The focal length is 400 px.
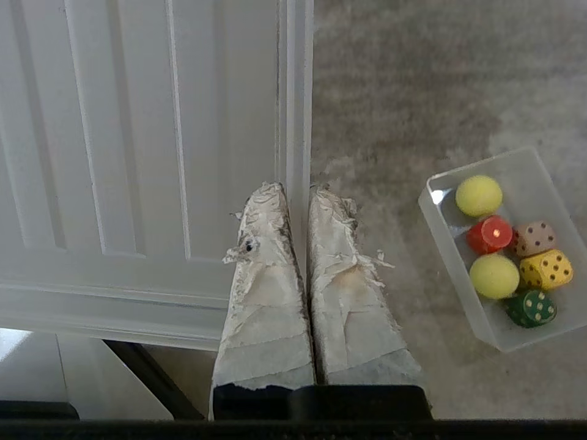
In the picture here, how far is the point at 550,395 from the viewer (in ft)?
2.00

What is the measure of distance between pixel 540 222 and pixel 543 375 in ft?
0.76

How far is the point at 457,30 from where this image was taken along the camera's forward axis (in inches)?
29.63

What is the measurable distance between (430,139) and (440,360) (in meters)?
0.37

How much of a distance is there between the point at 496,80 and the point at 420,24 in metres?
0.17

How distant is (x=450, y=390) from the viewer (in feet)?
2.02

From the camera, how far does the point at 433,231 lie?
64.7 centimetres

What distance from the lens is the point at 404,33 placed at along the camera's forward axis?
0.75 m

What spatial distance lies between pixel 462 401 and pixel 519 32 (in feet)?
2.16

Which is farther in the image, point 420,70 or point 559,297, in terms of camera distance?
point 420,70

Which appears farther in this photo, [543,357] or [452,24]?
[452,24]

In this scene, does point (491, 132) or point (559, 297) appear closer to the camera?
point (559, 297)

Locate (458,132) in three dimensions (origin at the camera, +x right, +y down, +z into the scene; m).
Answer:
(0.285, -0.151, 0.705)

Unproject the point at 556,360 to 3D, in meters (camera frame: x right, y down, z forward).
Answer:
(0.396, 0.213, 0.624)

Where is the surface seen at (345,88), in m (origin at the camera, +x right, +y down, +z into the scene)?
(0.092, -0.238, 0.721)

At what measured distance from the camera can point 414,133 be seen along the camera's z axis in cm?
70.4

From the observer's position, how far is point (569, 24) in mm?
763

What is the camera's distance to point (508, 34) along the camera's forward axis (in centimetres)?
75.4

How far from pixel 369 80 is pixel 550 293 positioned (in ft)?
1.47

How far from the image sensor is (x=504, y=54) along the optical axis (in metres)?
0.74

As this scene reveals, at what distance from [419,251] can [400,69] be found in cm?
33.4
